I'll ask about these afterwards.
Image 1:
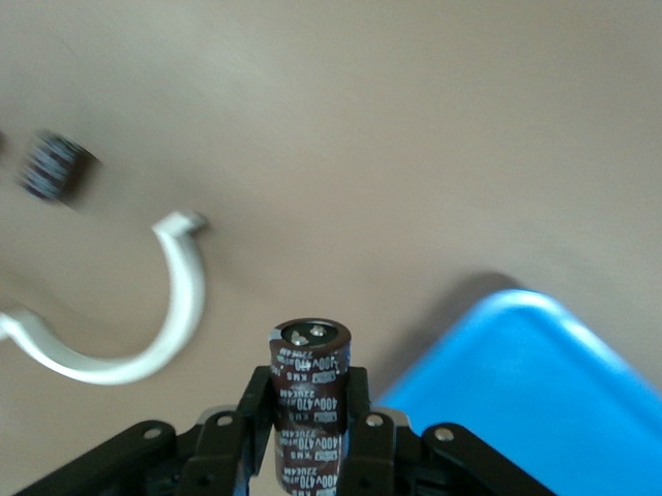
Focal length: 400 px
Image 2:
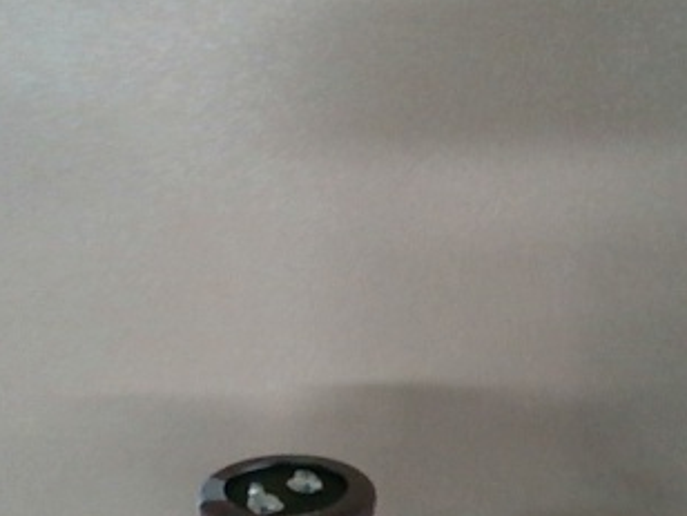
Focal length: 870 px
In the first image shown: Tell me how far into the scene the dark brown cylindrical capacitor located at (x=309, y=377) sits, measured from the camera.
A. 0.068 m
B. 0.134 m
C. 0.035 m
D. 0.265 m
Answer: B. 0.134 m
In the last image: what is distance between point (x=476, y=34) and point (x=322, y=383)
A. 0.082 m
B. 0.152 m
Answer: A. 0.082 m
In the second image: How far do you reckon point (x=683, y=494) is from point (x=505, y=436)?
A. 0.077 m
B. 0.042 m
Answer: B. 0.042 m
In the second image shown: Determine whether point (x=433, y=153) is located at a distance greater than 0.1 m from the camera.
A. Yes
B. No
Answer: A. Yes
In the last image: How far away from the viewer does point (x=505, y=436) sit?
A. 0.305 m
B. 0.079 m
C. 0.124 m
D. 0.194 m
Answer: D. 0.194 m
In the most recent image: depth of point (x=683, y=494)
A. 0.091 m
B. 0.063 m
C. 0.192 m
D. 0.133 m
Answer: C. 0.192 m
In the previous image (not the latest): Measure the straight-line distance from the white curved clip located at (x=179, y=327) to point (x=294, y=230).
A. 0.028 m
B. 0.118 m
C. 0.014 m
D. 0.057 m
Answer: B. 0.118 m
